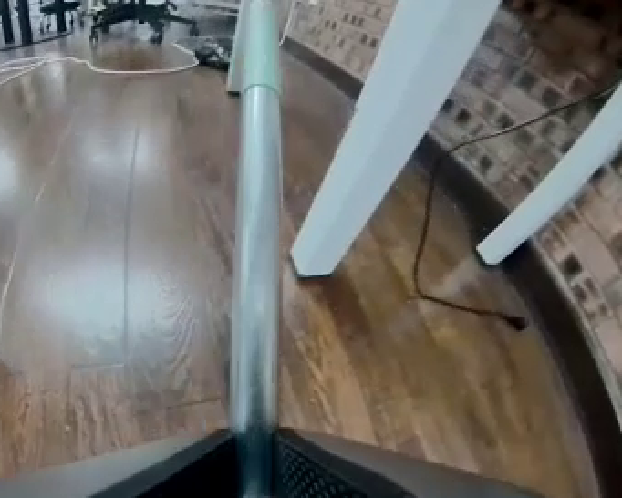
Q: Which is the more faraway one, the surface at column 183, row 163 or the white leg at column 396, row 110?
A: surface at column 183, row 163
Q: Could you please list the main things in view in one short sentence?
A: There is a wood floor, a patterned brick wall, white legs, a metal pole with a pale green section, cables and the base of a wheeled chair.
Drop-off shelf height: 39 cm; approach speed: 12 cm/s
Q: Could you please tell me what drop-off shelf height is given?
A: 39 cm
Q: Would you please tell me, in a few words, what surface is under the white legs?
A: The wooden floor
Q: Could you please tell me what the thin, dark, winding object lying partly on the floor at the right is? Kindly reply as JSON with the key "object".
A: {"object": "cable"}
